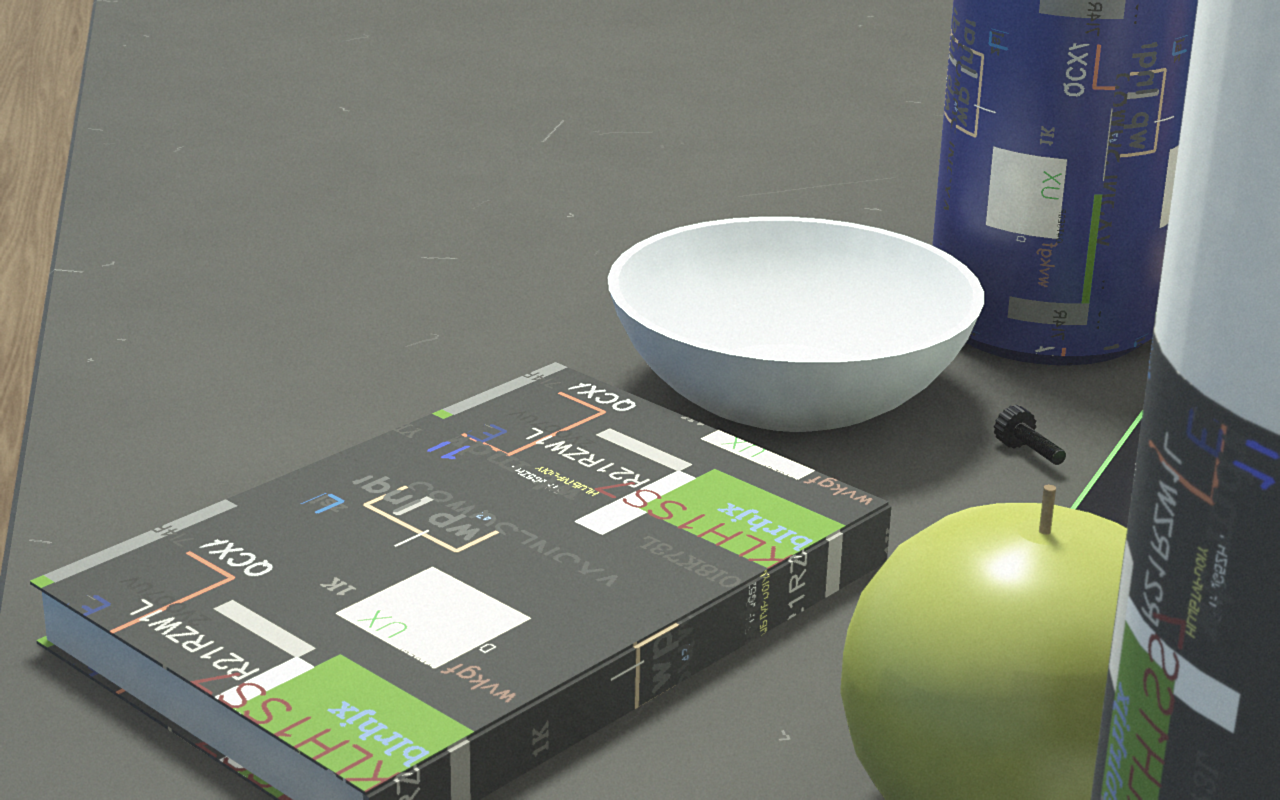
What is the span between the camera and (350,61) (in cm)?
97.8

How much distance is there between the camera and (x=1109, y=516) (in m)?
0.597

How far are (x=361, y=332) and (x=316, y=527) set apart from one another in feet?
0.533

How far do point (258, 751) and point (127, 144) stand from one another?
17.23 inches

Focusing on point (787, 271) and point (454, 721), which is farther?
point (787, 271)

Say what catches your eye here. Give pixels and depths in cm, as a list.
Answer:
- bolt (1023, 432): 64.4 cm

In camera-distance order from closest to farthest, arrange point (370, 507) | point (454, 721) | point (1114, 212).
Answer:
point (454, 721)
point (370, 507)
point (1114, 212)

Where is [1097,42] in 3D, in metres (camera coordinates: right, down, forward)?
(0.134, -0.105, 0.653)

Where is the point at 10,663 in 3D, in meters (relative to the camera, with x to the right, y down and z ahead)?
(-0.151, 0.063, 0.535)

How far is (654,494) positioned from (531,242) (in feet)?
0.741

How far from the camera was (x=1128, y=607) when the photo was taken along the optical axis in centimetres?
35.4

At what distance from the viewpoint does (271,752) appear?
1.595ft

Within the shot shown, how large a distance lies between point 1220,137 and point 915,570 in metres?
0.164

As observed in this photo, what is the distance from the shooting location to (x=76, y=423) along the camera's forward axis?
65.1 centimetres

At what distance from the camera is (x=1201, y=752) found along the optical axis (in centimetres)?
33.8

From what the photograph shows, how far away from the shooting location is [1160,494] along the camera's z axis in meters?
0.337

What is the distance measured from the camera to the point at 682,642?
1.735 feet

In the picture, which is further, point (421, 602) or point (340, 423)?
point (340, 423)
